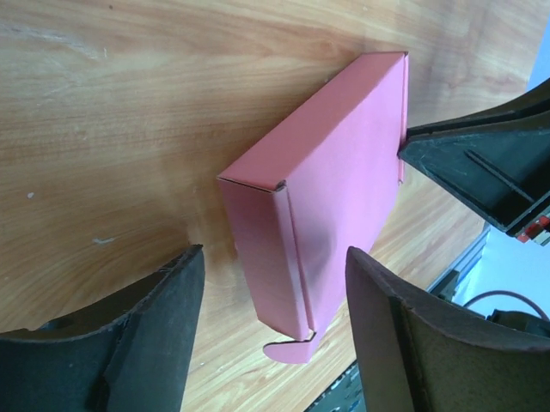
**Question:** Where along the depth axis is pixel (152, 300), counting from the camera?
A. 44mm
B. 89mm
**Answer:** B. 89mm

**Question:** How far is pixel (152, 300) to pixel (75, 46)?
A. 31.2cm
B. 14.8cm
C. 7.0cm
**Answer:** C. 7.0cm

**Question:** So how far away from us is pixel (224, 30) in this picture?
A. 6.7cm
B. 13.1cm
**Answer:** B. 13.1cm

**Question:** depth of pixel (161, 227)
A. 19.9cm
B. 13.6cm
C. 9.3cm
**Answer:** B. 13.6cm

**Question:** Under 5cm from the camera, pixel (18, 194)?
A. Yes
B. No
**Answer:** B. No

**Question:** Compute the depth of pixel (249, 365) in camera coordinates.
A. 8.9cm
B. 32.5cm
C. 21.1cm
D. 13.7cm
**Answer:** C. 21.1cm

